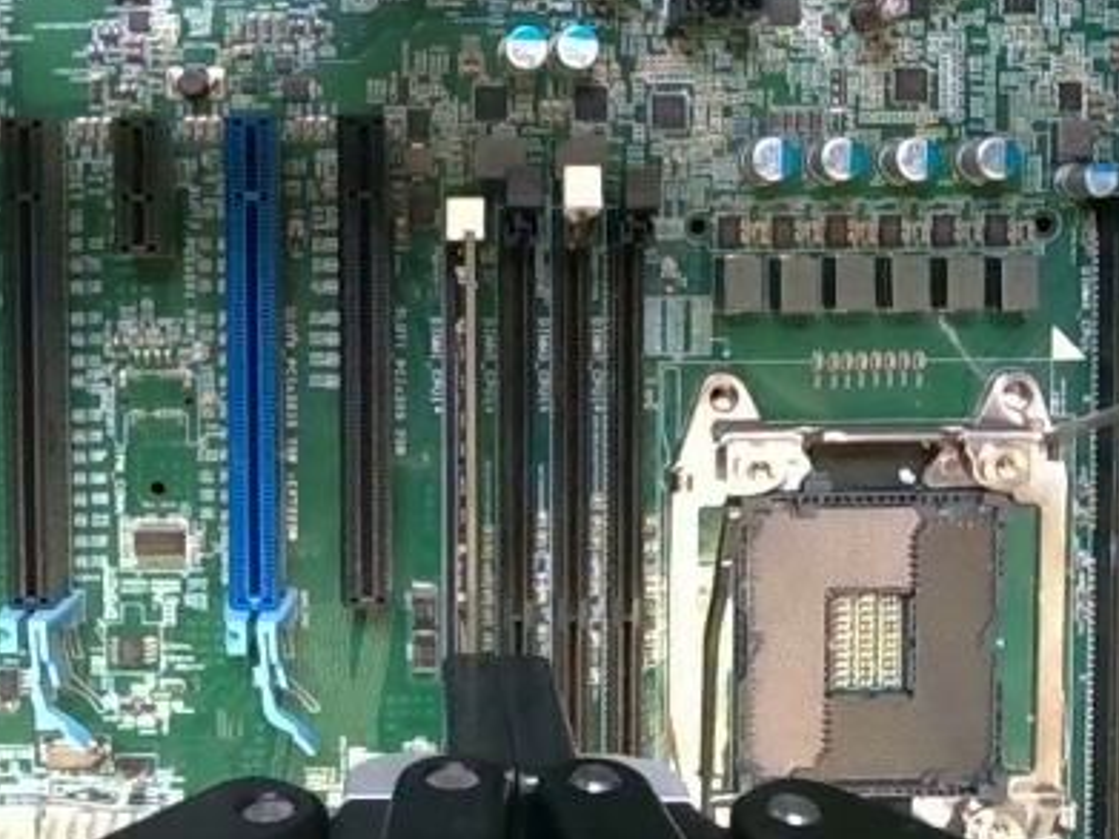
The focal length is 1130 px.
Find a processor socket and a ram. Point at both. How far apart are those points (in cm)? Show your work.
Processor socket: at (871, 637), depth ≈ 21.5 cm
Ram: at (462, 430), depth ≈ 21.2 cm
Gap across the image ≈ 8.8 cm
Depth gap = 21.5 - 21.2 = 0.3 cm
Total distance = √(gap across the image² + depth gap²) = √(8.8² + 0.3²) = 8.8 cm
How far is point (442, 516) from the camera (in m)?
0.214
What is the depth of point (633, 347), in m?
0.209
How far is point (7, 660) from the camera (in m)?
0.214
